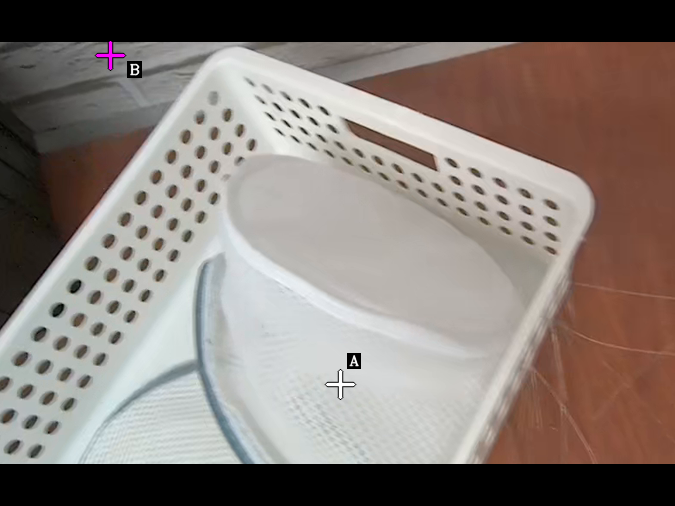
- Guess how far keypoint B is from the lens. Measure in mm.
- 496 mm
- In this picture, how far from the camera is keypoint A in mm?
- 288 mm
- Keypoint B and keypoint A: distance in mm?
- 334 mm
